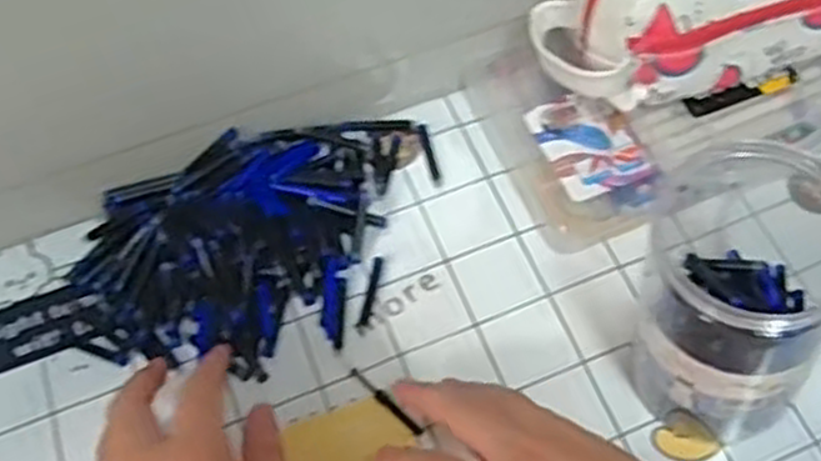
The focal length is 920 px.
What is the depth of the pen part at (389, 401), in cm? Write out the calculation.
Endpoints: (350, 369), (423, 435)
True size ≈ 5.7 cm
Size in the image = √((423 − 350)² + (435 − 369)²) = 98 px
Depth = focal length × true size / size in the image = 920 × 5.7 / 98 = 53.5 cm
